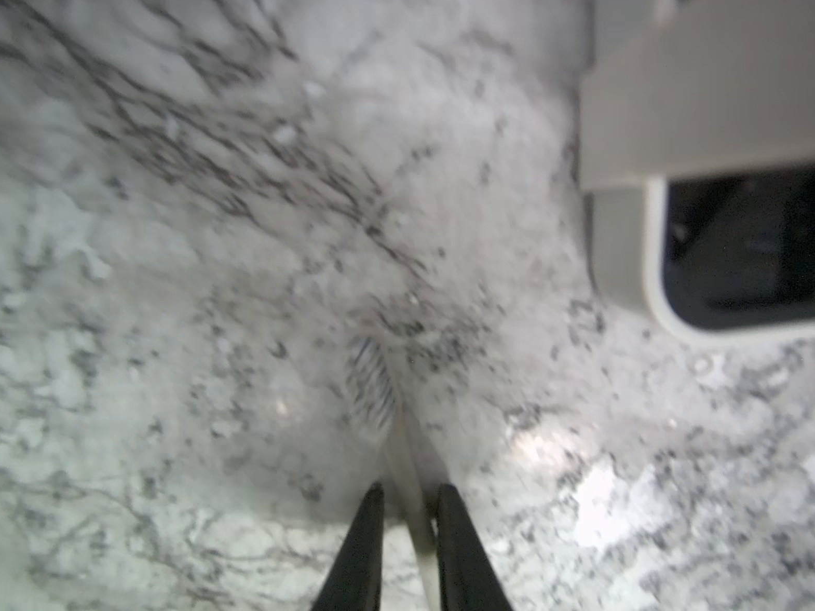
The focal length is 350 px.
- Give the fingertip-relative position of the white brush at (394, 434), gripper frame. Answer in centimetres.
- Left by 0.2 centimeters / up by 2.8 centimeters / back by 0.5 centimeters
